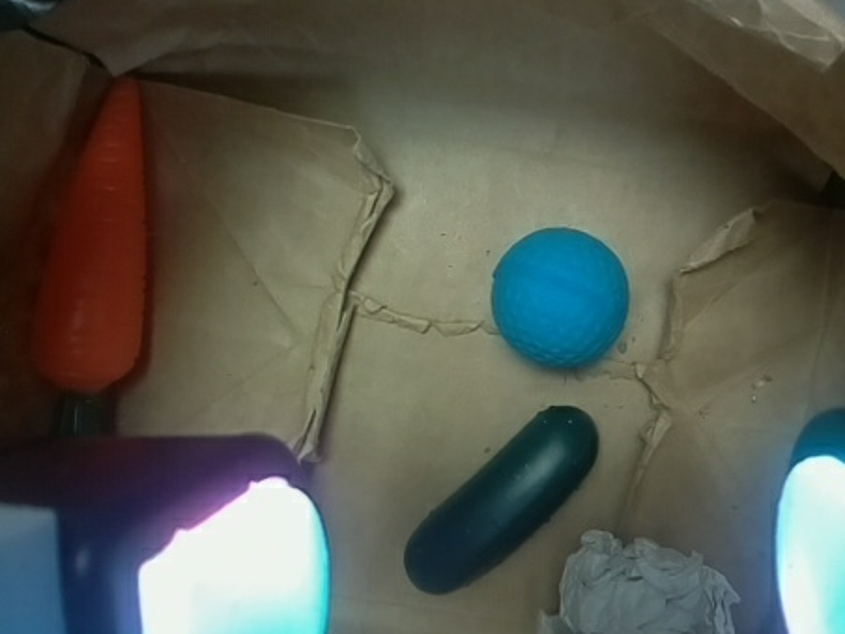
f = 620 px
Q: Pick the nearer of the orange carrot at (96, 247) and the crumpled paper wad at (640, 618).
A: The crumpled paper wad.
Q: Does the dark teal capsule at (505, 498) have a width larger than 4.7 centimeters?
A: No.
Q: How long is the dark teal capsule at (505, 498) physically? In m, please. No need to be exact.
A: 0.08 meters.
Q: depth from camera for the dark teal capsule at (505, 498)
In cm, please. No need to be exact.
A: 19 centimeters.
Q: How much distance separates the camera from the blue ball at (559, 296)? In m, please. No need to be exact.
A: 0.17 meters.
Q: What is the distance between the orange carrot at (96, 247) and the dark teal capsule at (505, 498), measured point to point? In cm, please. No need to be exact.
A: 15 centimeters.
